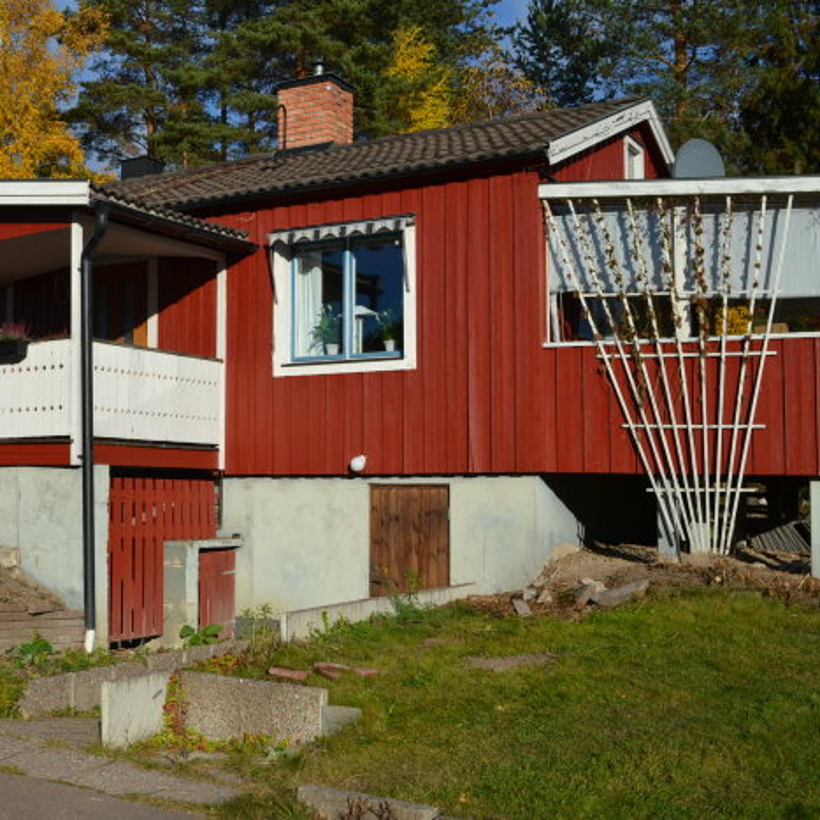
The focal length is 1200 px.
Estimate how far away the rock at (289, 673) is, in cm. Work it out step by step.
Edge pixels: (267, 672), (309, 677)
True size: about 29.4 cm
Size in the image = sqrt((309 - 267)^2 + (677 - 672)^2) = 42 px
Depth = focal length * true size / size in the image = 1200 * 29.4 / 42 = 840.0 cm
